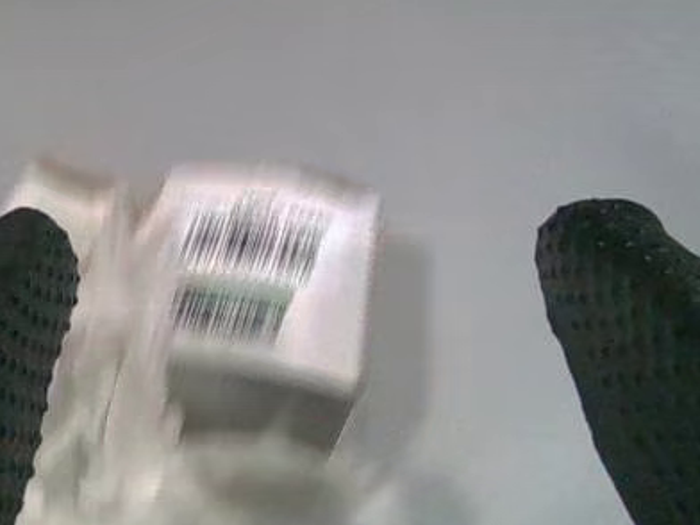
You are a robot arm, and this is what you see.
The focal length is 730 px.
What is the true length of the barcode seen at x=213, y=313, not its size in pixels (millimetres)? approx. 24 mm
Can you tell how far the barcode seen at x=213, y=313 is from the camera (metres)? approx. 0.157 m
